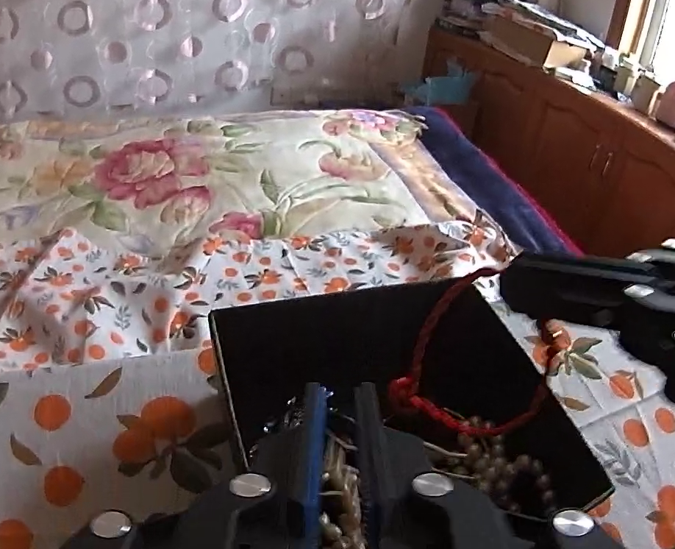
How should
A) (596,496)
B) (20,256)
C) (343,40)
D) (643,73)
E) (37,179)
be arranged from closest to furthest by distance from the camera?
(596,496), (20,256), (37,179), (643,73), (343,40)

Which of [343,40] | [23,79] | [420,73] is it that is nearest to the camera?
[23,79]

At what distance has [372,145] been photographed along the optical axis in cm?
114.4

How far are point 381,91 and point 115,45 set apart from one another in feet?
4.045

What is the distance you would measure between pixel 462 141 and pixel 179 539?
1285 mm

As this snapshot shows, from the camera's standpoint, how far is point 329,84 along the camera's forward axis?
195.2cm

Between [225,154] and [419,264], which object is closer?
[419,264]

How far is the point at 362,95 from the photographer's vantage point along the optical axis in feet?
6.684

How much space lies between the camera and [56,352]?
0.485m

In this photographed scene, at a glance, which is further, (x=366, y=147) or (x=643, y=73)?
(x=643, y=73)

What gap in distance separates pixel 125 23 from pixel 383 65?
1180mm

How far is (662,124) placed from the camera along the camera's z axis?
121.3 centimetres

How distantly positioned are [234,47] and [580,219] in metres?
1.526

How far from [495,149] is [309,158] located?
1035 millimetres

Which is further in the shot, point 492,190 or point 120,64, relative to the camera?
point 120,64

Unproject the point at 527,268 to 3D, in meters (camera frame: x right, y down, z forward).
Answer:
(0.063, -0.002, 0.140)

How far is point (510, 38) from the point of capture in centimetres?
155.4

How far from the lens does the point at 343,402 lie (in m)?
0.212

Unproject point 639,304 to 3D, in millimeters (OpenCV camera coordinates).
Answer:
(86, 8, 108)

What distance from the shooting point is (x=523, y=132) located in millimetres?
1578

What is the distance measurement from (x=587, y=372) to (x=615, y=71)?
1.735m

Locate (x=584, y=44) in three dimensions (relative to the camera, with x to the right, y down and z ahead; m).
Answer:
(0.942, -0.887, 1.385)

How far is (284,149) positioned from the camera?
1052 mm
